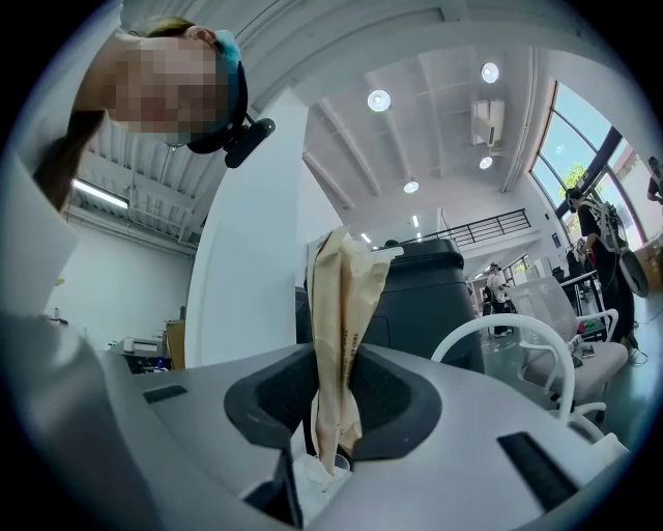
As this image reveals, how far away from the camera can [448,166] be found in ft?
13.154

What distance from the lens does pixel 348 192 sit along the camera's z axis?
5541 mm

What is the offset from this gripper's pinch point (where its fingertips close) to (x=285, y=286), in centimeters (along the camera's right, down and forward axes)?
(-12.9, 0.3, 31.5)

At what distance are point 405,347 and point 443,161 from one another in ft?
19.954

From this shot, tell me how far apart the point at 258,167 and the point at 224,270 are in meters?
0.347

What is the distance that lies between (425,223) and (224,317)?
623.9 cm

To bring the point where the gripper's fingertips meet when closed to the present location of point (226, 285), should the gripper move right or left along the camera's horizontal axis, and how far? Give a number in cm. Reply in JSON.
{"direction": "left", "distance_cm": 21.6}

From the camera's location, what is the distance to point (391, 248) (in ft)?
1.200

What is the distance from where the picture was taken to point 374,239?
6.156 m

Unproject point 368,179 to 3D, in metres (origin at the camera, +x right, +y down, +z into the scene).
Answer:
(1.190, -3.029, 4.986)

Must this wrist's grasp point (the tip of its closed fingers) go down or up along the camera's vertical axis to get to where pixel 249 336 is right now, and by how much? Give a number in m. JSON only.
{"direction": "down", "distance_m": 0.098}

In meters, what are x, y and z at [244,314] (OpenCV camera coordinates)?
(-0.193, 0.104, 0.304)

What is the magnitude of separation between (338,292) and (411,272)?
1.226 ft

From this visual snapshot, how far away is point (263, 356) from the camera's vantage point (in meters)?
0.076

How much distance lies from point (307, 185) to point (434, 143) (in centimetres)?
419.0

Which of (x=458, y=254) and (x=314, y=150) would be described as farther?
(x=314, y=150)

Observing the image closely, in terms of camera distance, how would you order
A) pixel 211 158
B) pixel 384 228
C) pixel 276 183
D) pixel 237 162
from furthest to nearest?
pixel 384 228 > pixel 211 158 > pixel 276 183 > pixel 237 162

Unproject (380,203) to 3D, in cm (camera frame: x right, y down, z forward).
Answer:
(179.1, -242.3, 564.9)

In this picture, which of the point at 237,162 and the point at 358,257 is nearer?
the point at 358,257

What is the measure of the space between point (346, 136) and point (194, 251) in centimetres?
468.8

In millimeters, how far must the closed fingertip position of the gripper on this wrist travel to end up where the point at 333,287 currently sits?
49

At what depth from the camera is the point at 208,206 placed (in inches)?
71.04

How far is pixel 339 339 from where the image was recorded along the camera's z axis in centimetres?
8.5

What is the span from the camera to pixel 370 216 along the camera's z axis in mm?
5980

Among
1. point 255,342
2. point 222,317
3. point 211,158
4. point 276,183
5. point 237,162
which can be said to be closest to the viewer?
point 237,162

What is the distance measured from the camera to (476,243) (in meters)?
3.987

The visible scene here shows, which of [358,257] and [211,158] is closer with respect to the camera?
[358,257]
